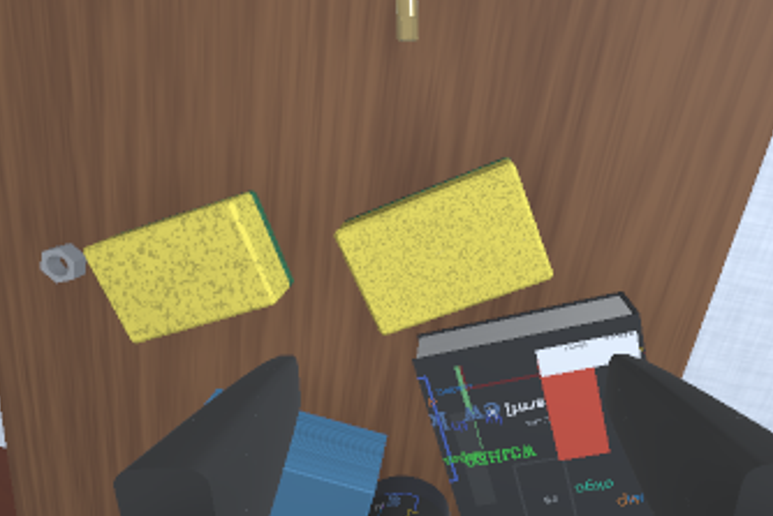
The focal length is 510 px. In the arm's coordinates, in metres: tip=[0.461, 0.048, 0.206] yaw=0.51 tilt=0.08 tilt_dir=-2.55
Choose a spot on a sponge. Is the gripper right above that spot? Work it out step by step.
Sponge: at (445, 248)
Where the gripper would land: (457, 258)
Gap right in the picture ~ -0.006 m
Gap up in the picture ~ 0.006 m
Picture right, in the arm's axes = (cos(yaw), sin(yaw)) = (cos(0.51), sin(0.51)) = (0.873, 0.488)
Picture up, in the arm's axes = (-sin(yaw), cos(yaw)) = (-0.488, 0.873)
Move = gap right * picture right + gap up * picture up = -0.006 * (0.873, 0.488) + 0.006 * (-0.488, 0.873) = (-0.008, 0.002) m
New position = tip + move = (0.461, 0.048) + (-0.008, 0.002) = (0.453, 0.050) m
Distance to move = sqrt((-0.008)**2 + 0.002**2) = 0.008 m
Lined up (within 0.02 m)? 0.008 < 0.02, so yes
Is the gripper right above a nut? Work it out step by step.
Nut: at (59, 269)
Where the gripper would land: (457, 258)
Gap right in the picture ~ -0.234 m
Gap up in the picture ~ -0.019 m
Picture right, in the arm's axes = (cos(yaw), sin(yaw)) = (cos(0.51), sin(0.51)) = (0.873, 0.488)
Picture up, in the arm's axes = (-sin(yaw), cos(yaw)) = (-0.488, 0.873)
Move = gap right * picture right + gap up * picture up = -0.234 * (0.873, 0.488) + (-0.019) * (-0.488, 0.873) = (-0.195, -0.131) m
New position = tip + move = (0.461, 0.048) + (-0.195, -0.131) = (0.266, -0.083) m
Distance to move = sqrt((-0.195)**2 + (-0.131)**2) = 0.235 m
Lined up (within 0.02 m)? 0.235 >= 0.02, so no
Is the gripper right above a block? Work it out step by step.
Block: at (327, 475)
Where the gripper would land: (457, 258)
Gap right in the picture ~ -0.070 m
Gap up in the picture ~ -0.120 m
Picture right, in the arm's axes = (cos(yaw), sin(yaw)) = (cos(0.51), sin(0.51)) = (0.873, 0.488)
Picture up, in the arm's axes = (-sin(yaw), cos(yaw)) = (-0.488, 0.873)
Move = gap right * picture right + gap up * picture up = -0.070 * (0.873, 0.488) + (-0.120) * (-0.488, 0.873) = (-0.003, -0.139) m
New position = tip + move = (0.461, 0.048) + (-0.003, -0.139) = (0.458, -0.091) m
Distance to move = sqrt((-0.003)**2 + (-0.139)**2) = 0.139 m
Lined up (within 0.02 m)? 0.139 >= 0.02, so no
